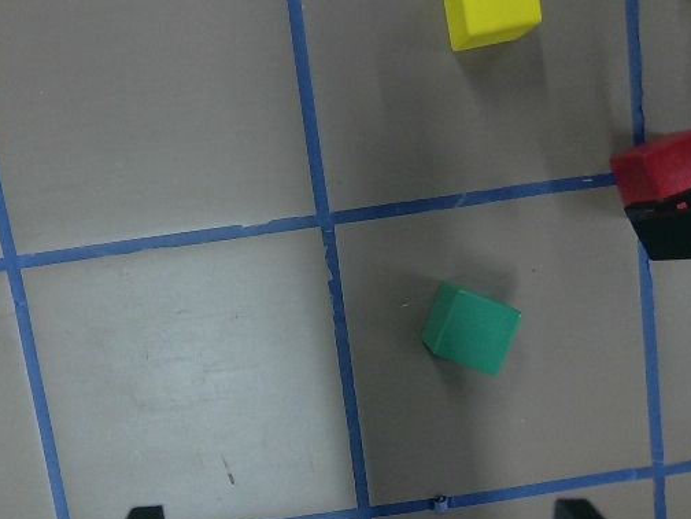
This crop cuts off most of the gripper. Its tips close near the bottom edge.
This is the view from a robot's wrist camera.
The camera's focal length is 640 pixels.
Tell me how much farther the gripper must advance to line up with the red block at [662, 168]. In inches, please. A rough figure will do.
Approximately 11 in.
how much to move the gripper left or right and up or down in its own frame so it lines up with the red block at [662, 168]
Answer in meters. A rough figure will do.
Right 0.23 m; up 0.11 m.
